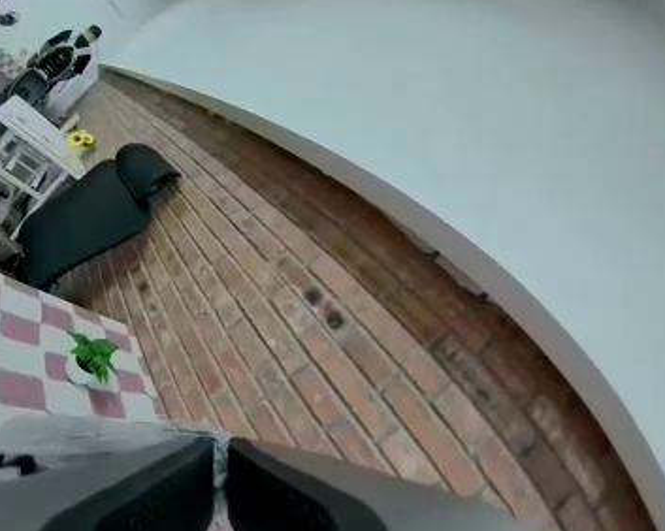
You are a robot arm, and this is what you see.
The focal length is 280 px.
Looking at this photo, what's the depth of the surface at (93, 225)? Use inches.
27.6 in.
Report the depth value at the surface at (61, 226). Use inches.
26.7 in.
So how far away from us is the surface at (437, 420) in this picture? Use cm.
46.5 cm.
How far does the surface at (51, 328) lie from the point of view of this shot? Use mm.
366 mm.
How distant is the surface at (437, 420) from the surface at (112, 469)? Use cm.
52.4 cm.
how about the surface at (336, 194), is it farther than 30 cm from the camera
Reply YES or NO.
YES.
